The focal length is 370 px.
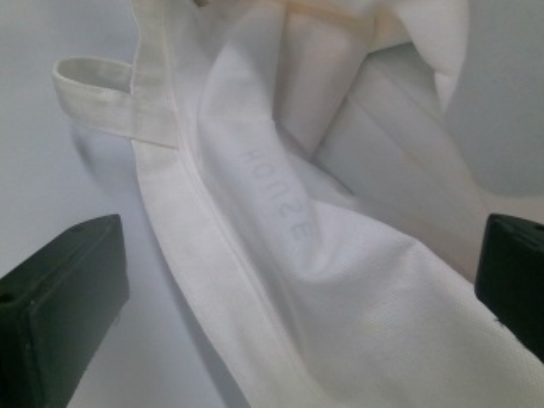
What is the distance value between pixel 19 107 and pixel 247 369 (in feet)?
0.875

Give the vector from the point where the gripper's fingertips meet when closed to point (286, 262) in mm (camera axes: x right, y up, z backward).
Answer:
(-2, -13, -13)

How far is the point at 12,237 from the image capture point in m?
0.211

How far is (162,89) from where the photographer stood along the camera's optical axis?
8.24 inches

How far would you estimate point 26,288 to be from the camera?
0.061 m

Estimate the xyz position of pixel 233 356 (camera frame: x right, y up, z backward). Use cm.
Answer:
(-1.3, -5.3, -12.8)

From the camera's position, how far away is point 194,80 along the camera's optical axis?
220mm

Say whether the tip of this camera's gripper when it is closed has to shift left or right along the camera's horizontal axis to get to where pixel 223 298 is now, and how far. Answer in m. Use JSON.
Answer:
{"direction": "left", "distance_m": 0.026}

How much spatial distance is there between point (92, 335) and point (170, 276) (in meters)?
0.113

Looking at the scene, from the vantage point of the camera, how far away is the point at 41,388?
60 mm

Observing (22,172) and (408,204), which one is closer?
(408,204)

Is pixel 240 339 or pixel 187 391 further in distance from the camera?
pixel 187 391

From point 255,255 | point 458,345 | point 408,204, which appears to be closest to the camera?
point 458,345

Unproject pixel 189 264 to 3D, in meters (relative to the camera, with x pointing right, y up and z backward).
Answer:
(-0.035, -0.025, -0.155)

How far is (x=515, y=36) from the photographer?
0.144 m

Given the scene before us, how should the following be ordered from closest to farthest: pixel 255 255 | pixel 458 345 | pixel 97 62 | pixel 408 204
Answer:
pixel 458 345 < pixel 255 255 < pixel 408 204 < pixel 97 62

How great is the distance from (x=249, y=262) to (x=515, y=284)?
98mm

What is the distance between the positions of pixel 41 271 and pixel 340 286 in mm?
85

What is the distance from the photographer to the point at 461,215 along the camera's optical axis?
0.174 meters

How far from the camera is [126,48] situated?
0.976 feet

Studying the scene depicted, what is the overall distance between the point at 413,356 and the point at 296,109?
148 millimetres

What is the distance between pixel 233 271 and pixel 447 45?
0.147 m

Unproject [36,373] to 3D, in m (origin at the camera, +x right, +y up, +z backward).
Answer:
(-0.038, -0.028, -0.059)

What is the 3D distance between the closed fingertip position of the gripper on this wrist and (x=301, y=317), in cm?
3.4

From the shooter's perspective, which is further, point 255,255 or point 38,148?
point 38,148

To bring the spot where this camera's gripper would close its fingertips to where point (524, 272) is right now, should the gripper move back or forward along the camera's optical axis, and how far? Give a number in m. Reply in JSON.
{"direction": "back", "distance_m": 0.038}

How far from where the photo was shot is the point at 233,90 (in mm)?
196
